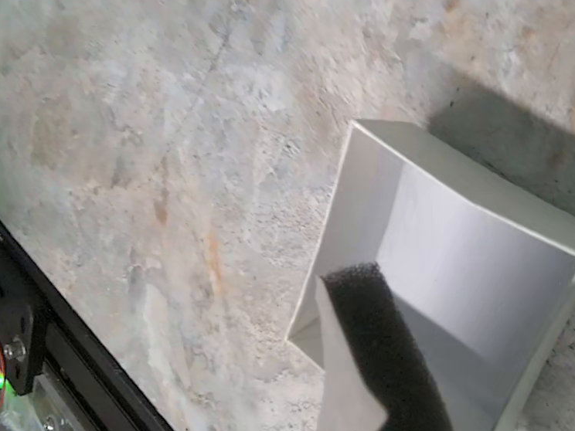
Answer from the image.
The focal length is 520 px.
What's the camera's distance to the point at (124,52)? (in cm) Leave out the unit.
28.0
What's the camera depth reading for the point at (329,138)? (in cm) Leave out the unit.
19.2
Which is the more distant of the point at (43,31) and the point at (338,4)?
point at (43,31)
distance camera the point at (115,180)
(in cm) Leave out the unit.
29.5
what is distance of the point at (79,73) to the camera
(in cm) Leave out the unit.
31.1
